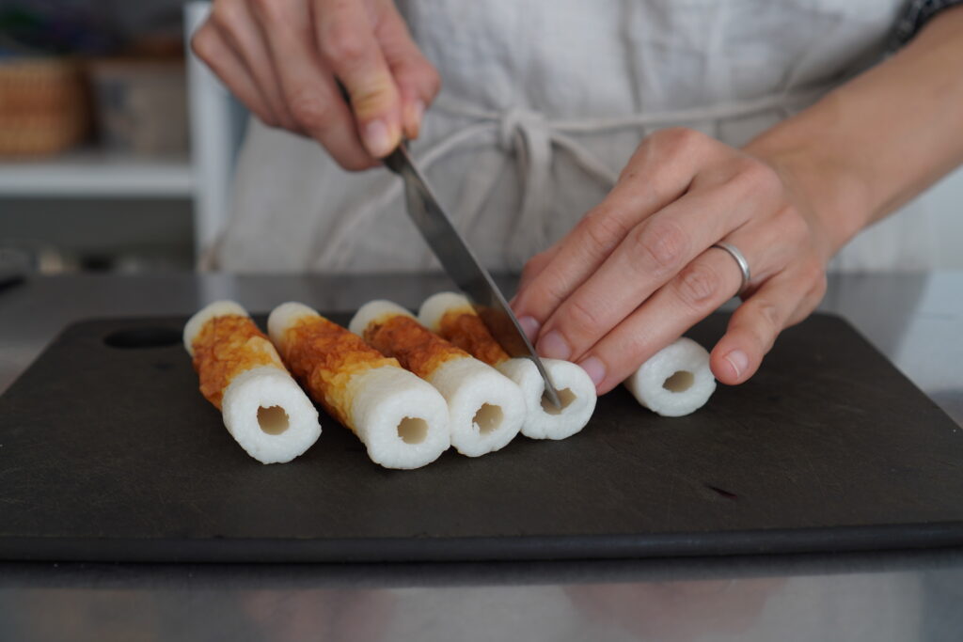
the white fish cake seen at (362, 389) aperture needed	2.5 cm
